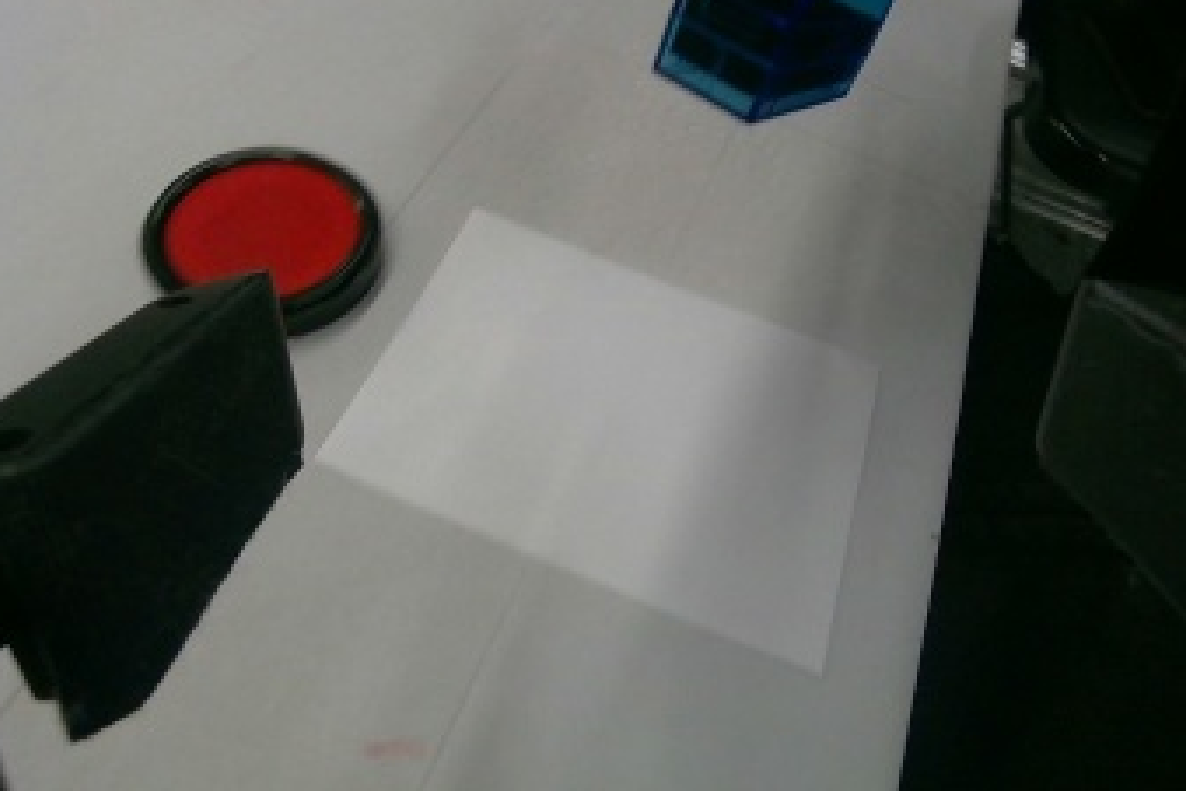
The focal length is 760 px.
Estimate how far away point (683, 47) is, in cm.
12.1
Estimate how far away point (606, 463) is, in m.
0.222
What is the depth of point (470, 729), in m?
0.180
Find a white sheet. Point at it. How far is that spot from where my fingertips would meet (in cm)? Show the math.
Where the fingertips would meet: pixel (652, 338), depth ≈ 10.8 cm
White sheet: pixel (613, 432), depth ≈ 22.8 cm
Ahead = object depth - fingertip depth = 22.8 - 10.8 = 12.0 cm
Right of the fingertips ≈ -0.6 cm
Down from the fingertips ≈ 2.3 cm
Straight-line distance = √(ahead² + right² + down²) = √(12.0² + (-0.6)² + 2.3²) = 12.2 cm
